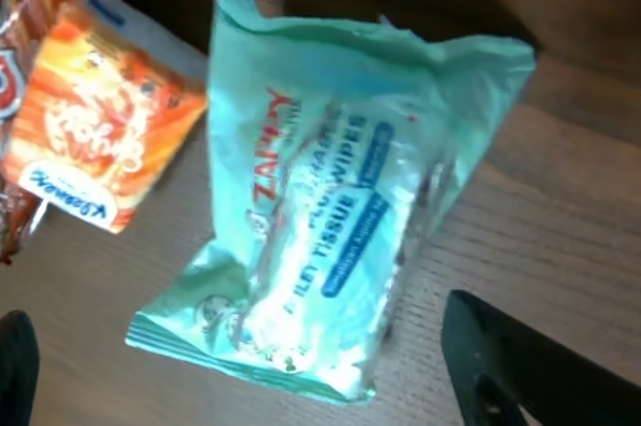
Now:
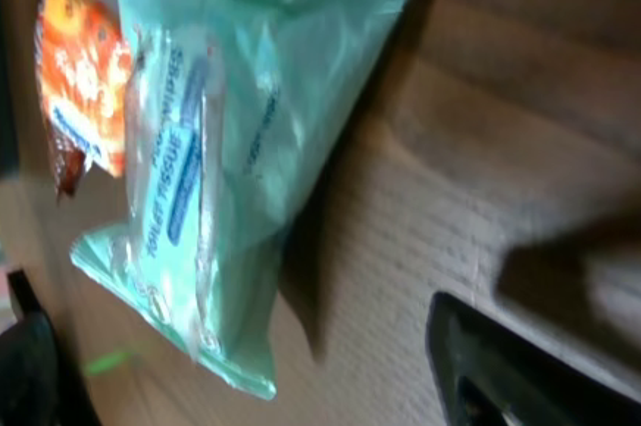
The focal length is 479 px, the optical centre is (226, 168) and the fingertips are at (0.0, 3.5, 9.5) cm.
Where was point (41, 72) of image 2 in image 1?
[6, 127]
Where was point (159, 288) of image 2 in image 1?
[294, 343]
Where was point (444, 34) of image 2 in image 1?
[546, 85]
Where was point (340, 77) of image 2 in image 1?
[495, 126]
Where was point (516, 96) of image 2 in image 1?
[608, 130]
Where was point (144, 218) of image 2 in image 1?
[279, 278]
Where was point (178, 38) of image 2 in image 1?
[355, 104]
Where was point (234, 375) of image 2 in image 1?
[343, 400]
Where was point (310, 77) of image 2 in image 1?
[471, 128]
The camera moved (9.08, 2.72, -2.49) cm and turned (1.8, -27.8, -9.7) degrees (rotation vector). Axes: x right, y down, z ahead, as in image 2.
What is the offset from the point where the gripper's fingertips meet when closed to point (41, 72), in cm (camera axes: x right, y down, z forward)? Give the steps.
Match in image 1: (6, 127)
Lens distortion: small
Corrected for the turn = (6, 127) rotated by (-1.8, 27.8, 9.7) degrees = (259, 131)
Parallax in x = 259 - 41 = 218 px
Pixels from centre = 259 - 226 = 33 px
Depth = (focal length · move right - pixels from centre · move ahead) / parallax = (479 · 9.08 - 33 · (-2.49)) / 218 = (4349.32 - (-82.17)) / 218 = 4431.49 / 218 = 20.3 cm
Right of the camera = (x - centre x) · depth / focal length = (41 - 226) · 20.3 / 479 = -7.8 cm
Down from the camera = (y - centre y) · depth / focal length = (72 - 168) · 20.3 / 479 = -4.1 cm
Offset = (right, down, depth) - fingertips = (-7.8, -4.1, 20.3) - (0.0, 3.5, 9.5) = (-7.8, -7.6, 10.8) cm
If I closed now, would that point be between the fingertips? no
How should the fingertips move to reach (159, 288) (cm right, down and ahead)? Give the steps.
Match in image 1: (294, 343)
Lens distortion: small
Corrected for the turn = (294, 343) rotated by (-1.8, 27.8, 9.7) degrees = (531, 432)
Parallax in x = 531 - 159 = 372 px
Pixels from centre = 531 - 226 = 305 px
Depth = (focal length · move right - pixels from centre · move ahead) / parallax = (479 · 9.08 - 305 · (-2.49)) / 372 = (4349.32 - (-759.45)) / 372 = 5108.77 / 372 = 13.7 cm
Right of the camera = (x - centre x) · depth / focal length = (159 - 226) · 13.7 / 479 = -1.9 cm
Down from the camera = (y - centre y) · depth / focal length = (288 - 168) · 13.7 / 479 = 3.4 cm
Offset = (right, down, depth) - fingertips = (-1.9, 3.4, 13.7) - (0.0, 3.5, 9.5) = (-1.9, -0.1, 4.2) cm
If I closed now, would that point be between the fingertips? no
